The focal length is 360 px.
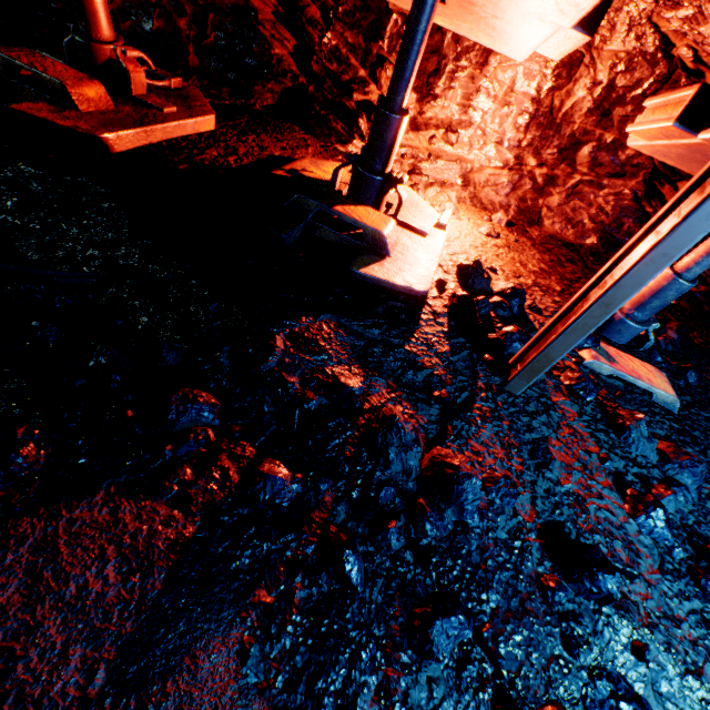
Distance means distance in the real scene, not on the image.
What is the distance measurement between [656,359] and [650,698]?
2.77 meters

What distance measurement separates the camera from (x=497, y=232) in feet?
13.6

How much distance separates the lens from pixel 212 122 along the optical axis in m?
3.76

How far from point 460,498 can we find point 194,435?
125 centimetres

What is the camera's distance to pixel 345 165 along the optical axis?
10.3 feet

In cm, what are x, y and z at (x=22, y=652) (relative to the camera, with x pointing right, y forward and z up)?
(-95, 102, -85)

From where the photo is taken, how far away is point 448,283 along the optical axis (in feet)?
9.80

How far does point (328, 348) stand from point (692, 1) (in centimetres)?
251

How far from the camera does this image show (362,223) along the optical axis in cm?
270

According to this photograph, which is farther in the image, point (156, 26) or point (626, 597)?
point (156, 26)

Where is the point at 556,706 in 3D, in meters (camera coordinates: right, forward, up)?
(0.74, 1.31, -1.30)

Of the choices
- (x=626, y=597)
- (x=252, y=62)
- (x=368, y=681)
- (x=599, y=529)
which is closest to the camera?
(x=368, y=681)

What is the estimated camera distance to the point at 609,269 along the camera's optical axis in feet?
5.89

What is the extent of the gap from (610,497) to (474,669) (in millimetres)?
1277

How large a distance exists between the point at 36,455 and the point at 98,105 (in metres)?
3.07

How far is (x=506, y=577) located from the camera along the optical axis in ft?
5.17

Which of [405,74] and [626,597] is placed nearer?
[626,597]

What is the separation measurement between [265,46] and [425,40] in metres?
3.41

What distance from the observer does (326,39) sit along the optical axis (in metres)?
4.34

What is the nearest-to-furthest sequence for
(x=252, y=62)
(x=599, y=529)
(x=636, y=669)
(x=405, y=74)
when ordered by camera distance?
(x=636, y=669), (x=599, y=529), (x=405, y=74), (x=252, y=62)

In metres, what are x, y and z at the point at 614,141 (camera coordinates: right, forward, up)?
(3.00, 4.11, 2.47)

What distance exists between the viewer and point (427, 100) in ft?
14.2
